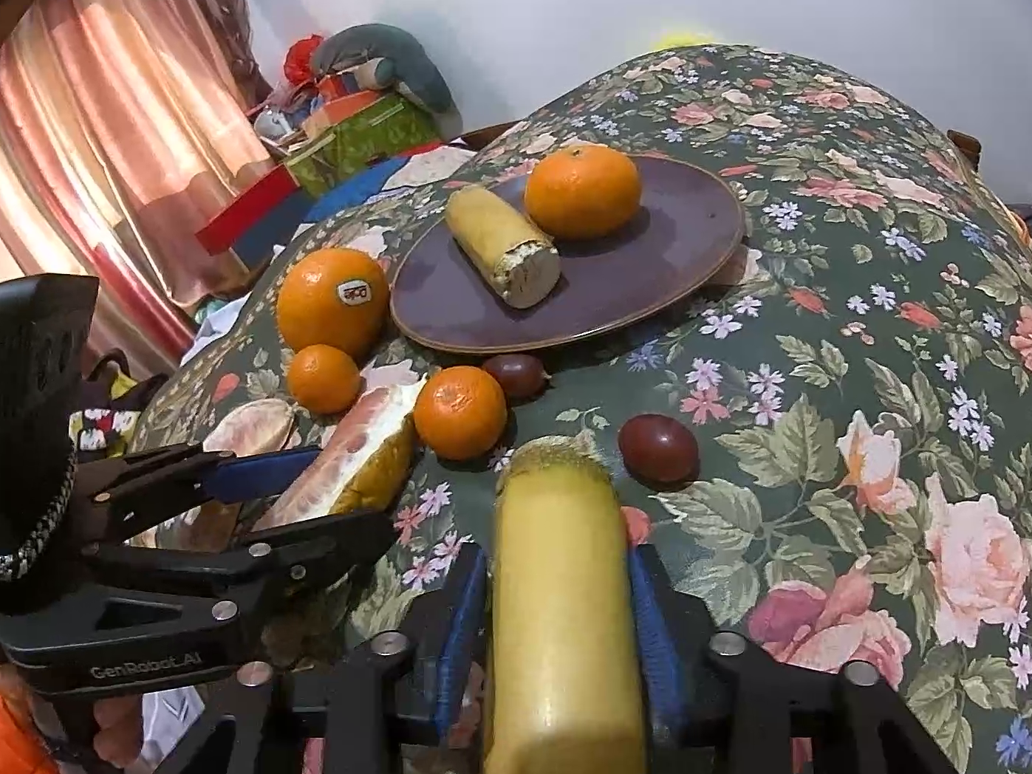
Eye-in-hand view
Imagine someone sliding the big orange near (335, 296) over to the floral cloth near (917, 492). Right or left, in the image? Right
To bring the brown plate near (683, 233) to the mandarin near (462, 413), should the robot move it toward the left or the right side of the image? Left
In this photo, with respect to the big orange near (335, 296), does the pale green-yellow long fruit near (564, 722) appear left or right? Right
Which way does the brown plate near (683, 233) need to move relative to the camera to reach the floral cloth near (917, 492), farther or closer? Closer
